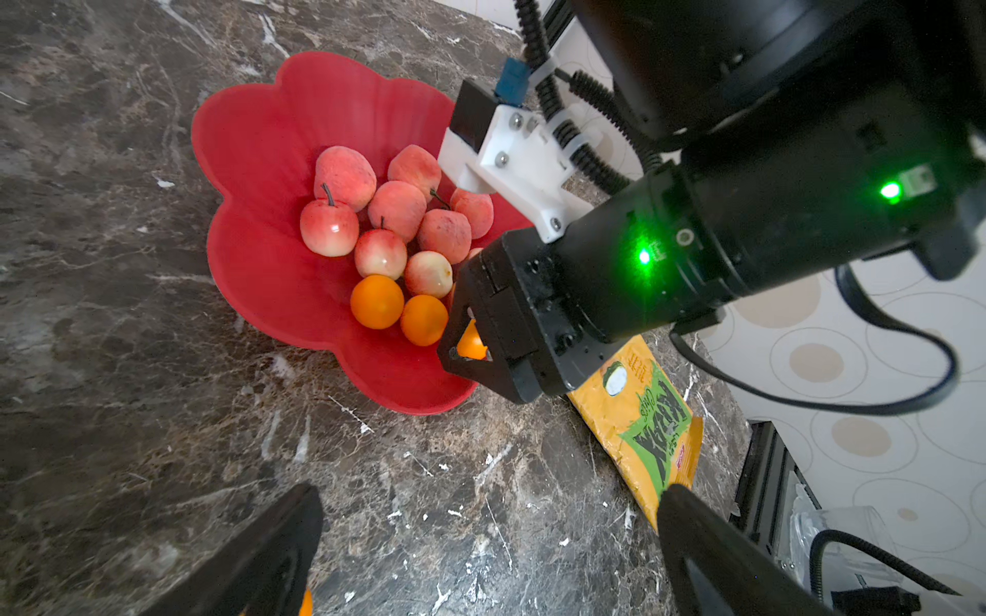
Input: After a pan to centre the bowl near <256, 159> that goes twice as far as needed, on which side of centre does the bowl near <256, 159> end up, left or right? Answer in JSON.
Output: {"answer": "right"}
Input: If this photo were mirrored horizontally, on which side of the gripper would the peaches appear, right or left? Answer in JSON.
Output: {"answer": "right"}
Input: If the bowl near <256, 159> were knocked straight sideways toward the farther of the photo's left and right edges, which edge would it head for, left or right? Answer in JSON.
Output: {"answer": "right"}
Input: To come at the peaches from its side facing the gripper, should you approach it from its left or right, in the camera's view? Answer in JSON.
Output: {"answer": "right"}
